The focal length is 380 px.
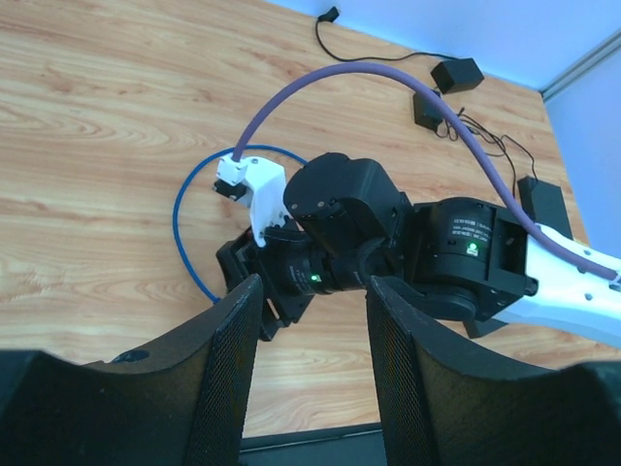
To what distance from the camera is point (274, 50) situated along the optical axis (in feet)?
2.113

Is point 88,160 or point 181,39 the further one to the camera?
point 181,39

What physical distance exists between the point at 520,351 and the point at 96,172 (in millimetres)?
688

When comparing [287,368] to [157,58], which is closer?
[287,368]

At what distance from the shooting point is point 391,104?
0.714 m

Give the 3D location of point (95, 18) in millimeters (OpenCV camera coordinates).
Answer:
(-315, -309, 532)

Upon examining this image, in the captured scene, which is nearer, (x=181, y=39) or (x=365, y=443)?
(x=365, y=443)

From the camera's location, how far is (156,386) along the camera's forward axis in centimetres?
5.3

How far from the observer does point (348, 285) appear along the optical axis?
1.003 feet

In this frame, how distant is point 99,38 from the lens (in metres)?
0.524

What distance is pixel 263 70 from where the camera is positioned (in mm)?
620

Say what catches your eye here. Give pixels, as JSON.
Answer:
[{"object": "purple cable", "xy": [369, 68]}]

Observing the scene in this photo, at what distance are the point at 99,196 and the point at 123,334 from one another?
0.168 metres

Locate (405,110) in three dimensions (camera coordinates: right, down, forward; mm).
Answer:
(169, -241, 724)

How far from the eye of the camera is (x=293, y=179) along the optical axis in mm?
271

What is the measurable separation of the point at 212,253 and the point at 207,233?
2.8 cm

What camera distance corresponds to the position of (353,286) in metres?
0.305

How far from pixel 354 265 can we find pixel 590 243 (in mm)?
835
